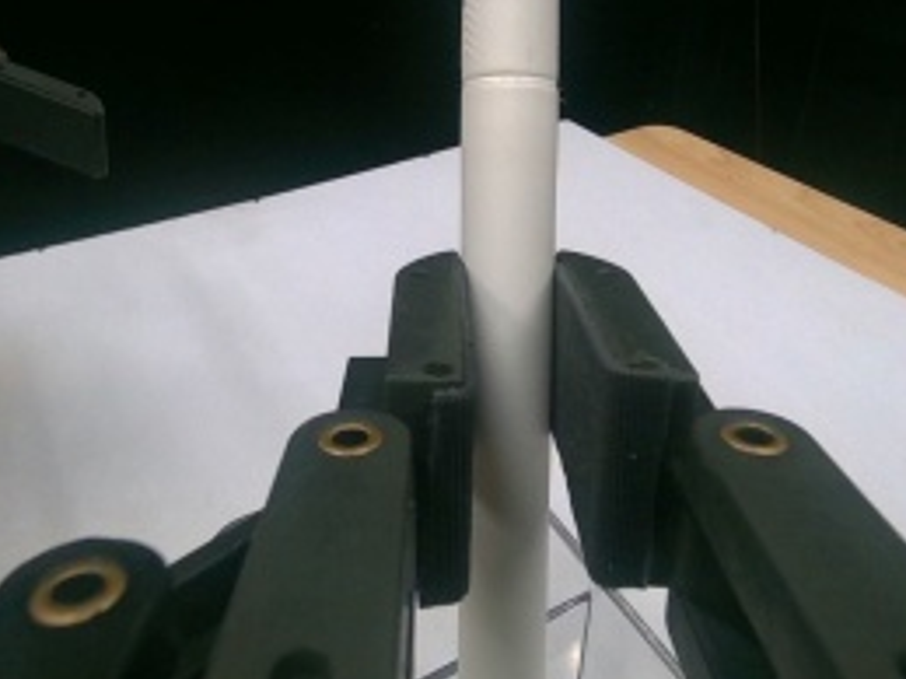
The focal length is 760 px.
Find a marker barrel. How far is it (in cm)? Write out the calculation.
Pixel: (508, 201)
Edges: (465, 271), (549, 271)
Apparent size = 549 - 465 = 84 px
Physical size ≈ 1.1 cm
Distance = focal length * physical size / apparent size = 760 * 1.1 / 84 = 10.0 cm
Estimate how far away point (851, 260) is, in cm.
44.8
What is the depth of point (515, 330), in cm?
9.6
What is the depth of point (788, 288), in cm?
39.6
